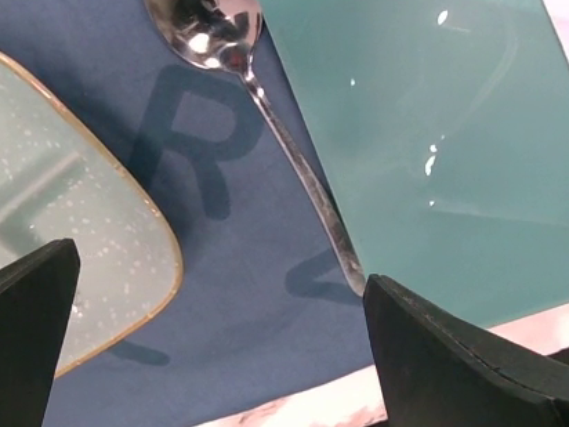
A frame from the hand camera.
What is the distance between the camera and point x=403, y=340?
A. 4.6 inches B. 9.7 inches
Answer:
A
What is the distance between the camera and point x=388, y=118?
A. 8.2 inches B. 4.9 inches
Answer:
A
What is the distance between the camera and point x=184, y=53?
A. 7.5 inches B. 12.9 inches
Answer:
A
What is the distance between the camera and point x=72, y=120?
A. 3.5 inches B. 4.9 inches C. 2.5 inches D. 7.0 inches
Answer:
D
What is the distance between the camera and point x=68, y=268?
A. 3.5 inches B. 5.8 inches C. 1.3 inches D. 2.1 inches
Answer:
B
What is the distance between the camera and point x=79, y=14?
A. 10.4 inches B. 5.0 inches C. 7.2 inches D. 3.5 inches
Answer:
C
